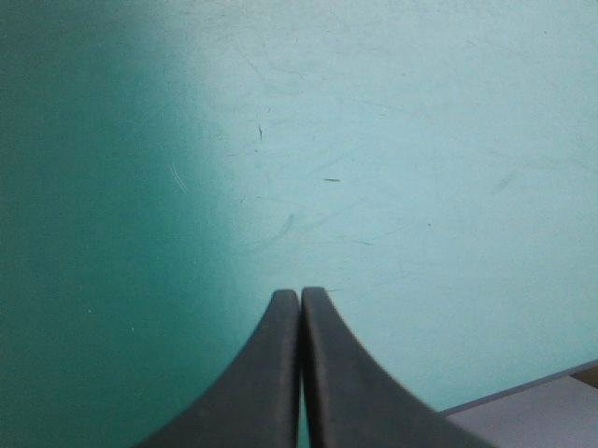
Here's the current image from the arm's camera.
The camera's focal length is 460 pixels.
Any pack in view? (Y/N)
N
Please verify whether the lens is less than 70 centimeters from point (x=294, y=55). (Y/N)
Y
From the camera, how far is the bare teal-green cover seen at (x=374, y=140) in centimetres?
27.2
